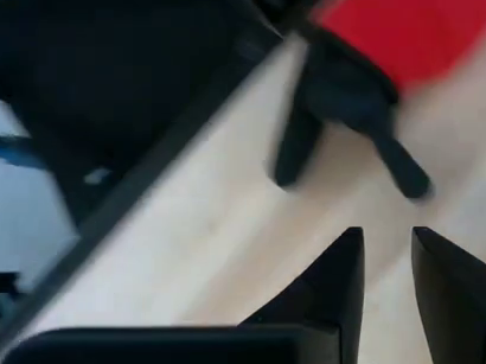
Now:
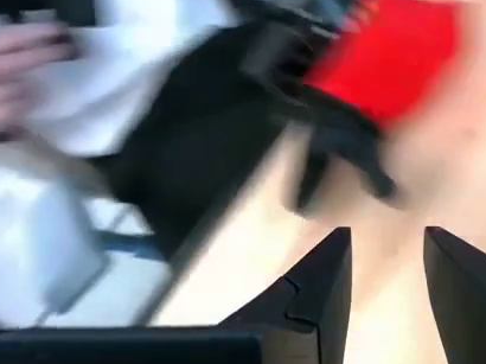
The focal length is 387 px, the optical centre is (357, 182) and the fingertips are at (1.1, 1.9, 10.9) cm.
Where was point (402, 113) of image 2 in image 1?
[428, 79]
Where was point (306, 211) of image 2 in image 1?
[292, 184]
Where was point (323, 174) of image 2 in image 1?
[317, 142]
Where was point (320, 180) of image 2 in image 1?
[314, 149]
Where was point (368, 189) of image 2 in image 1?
[374, 165]
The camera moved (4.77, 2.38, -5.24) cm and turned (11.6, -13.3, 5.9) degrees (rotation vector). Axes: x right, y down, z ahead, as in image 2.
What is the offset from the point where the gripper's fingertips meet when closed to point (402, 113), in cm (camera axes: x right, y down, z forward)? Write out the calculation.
Match in image 1: (428, 79)
Lens distortion: small
Corrected for the turn = (428, 79) rotated by (-11.6, 13.3, -5.9) degrees = (515, 144)
Parallax in x = 515 - 402 = 113 px
Pixels from centre = 515 - 357 = 158 px
Depth = (focal length × move right - pixels from centre × move ahead) / parallax = (387 × 4.77 - 158 × (-5.24)) / 113 = (1845.99 - (-827.92)) / 113 = 2673.91 / 113 = 23.7 cm
Right of the camera = (x - centre x) × depth / focal length = (402 - 357) × 23.7 / 387 = 2.8 cm
Down from the camera = (y - centre y) × depth / focal length = (113 - 182) × 23.7 / 387 = -4.2 cm
From the fingertips = (right, down, depth) - fingertips = (2.8, -4.2, 23.7) - (1.1, 1.9, 10.9) = (1.7, -6.1, 12.8) cm
Between the fingers? no
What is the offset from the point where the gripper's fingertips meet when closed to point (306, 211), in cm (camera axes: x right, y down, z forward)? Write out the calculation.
Match in image 1: (292, 184)
Lens distortion: small
Corrected for the turn = (292, 184) rotated by (-11.6, 13.3, -5.9) degrees = (387, 265)
Parallax in x = 387 - 306 = 81 px
Pixels from centre = 387 - 357 = 30 px
Depth = (focal length × move right - pixels from centre × move ahead) / parallax = (387 × 4.77 - 30 × (-5.24)) / 81 = (1845.99 - (-157.2)) / 81 = 2003.19 / 81 = 24.7 cm
Right of the camera = (x - centre x) × depth / focal length = (306 - 357) × 24.7 / 387 = -3.3 cm
Down from the camera = (y - centre y) × depth / focal length = (211 - 182) × 24.7 / 387 = 1.9 cm
From the fingertips = (right, down, depth) - fingertips = (-3.3, 1.9, 24.7) - (1.1, 1.9, 10.9) = (-4.4, 0.0, 13.8) cm
Between the fingers? no
